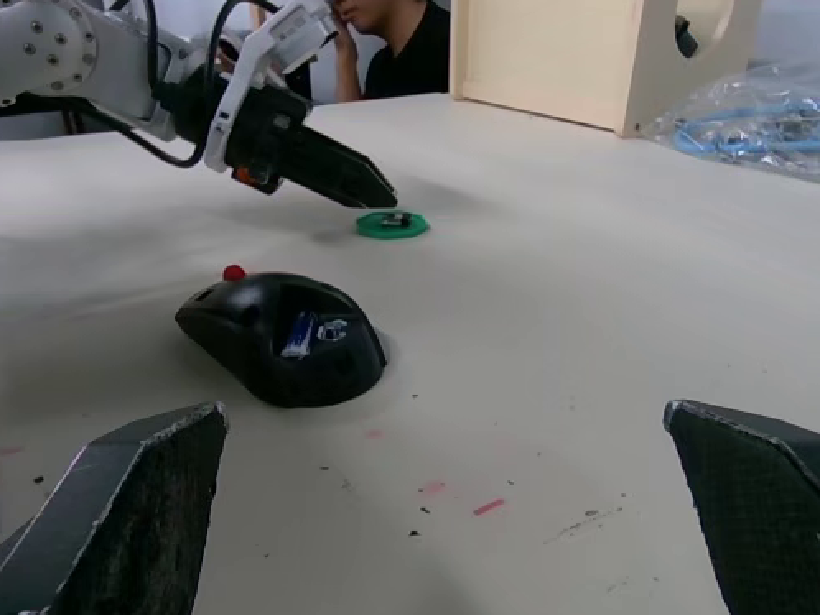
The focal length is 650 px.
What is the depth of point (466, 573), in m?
0.182
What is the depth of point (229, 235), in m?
0.430
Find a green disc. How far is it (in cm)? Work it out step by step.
Pixel: (387, 226)
Opposite edges: (358, 226), (428, 226)
Size in the image = 428 - 358 = 70 px
Actual size ~ 4.7 cm
Depth = focal length * actual size / size in the image = 650 * 4.7 / 70 = 43.6 cm
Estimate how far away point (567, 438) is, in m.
0.235
